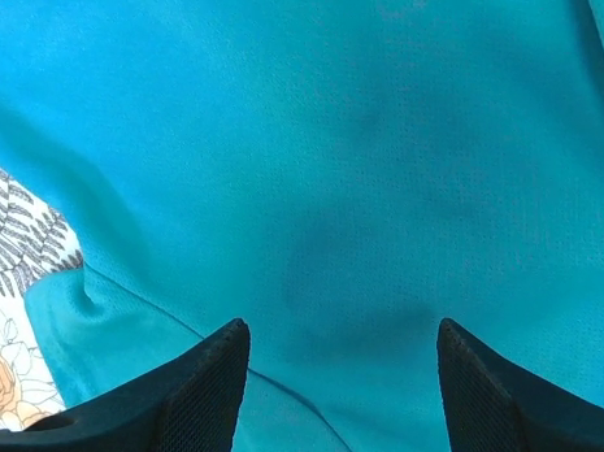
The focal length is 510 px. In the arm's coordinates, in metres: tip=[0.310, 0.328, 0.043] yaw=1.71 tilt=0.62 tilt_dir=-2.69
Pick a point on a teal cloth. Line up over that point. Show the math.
Teal cloth: pixel (340, 148)
Where the gripper would land: (358, 301)
Gap right in the image ≈ -0.006 m
Gap up in the image ≈ 0.050 m
Image right, in the arm's axes = (cos(yaw), sin(yaw)) = (cos(1.71), sin(1.71)) = (-0.139, 0.990)
Image up, in the arm's axes = (-sin(yaw), cos(yaw)) = (-0.990, -0.139)
Move = gap right * image right + gap up * image up = -0.006 * (-0.139, 0.990) + 0.050 * (-0.990, -0.139) = (-0.049, -0.013) m
Target = tip + move = (0.310, 0.328) + (-0.049, -0.013) = (0.261, 0.315) m
Distance to move = sqrt((-0.049)^2 + (-0.013)^2) = 0.051 m
Already lined up (within 0.02 m)? 0.051 >= 0.02, so no
